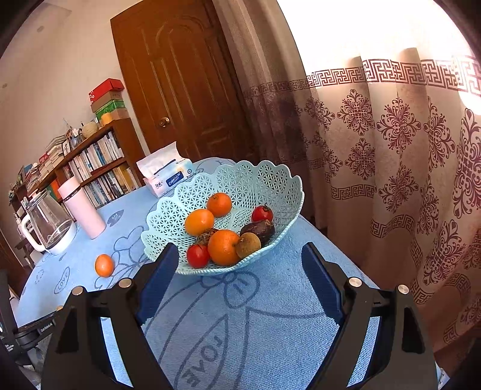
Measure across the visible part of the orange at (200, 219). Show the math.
Real size ≈ 4.5 cm
Endpoints: (185, 229), (212, 213)
Size in pixels = sqrt((212 - 185)^2 + (229 - 213)^2) = 31 px
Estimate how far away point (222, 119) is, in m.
1.225
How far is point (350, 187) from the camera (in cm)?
57.0
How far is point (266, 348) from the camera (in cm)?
11.0
